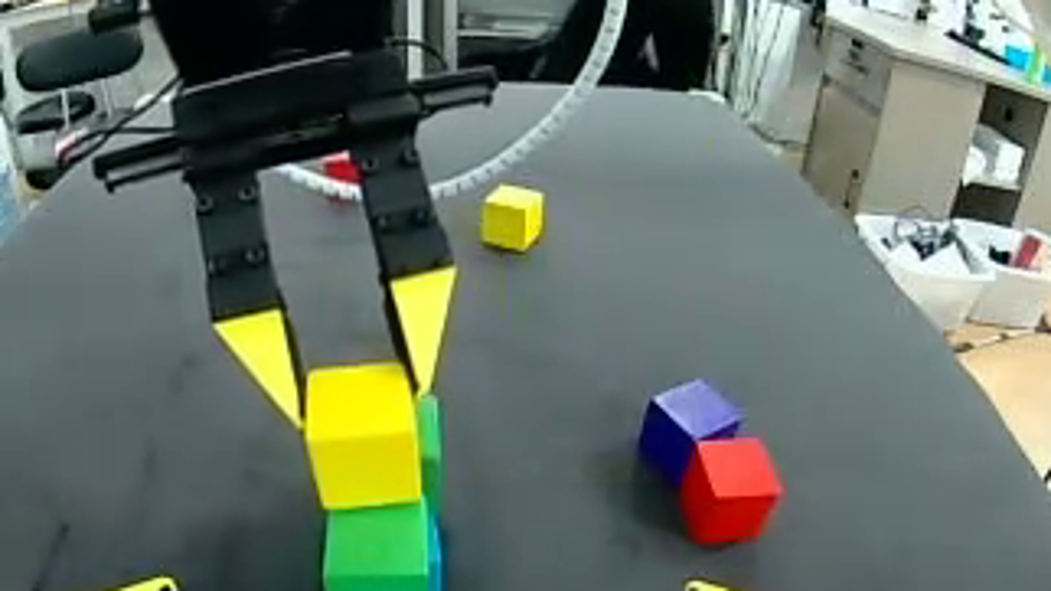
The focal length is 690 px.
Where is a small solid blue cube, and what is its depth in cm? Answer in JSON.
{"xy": [690, 416], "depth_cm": 27.3}
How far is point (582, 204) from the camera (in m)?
0.497
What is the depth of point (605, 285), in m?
0.410
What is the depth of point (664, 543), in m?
0.258
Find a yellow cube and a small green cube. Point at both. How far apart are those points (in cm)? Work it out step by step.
Yellow cube: at (363, 406), depth ≈ 19.1 cm
Small green cube: at (376, 546), depth ≈ 19.0 cm
Difference in the image plane ≈ 4.1 cm
Depth difference = 19.1 − 19.0 = 0.1 cm
Straight-line distance = √(difference in the image plane² + depth difference²) = √(4.1² + 0.1²) = 4.1 cm
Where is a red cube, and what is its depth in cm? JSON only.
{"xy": [732, 481], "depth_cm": 24.3}
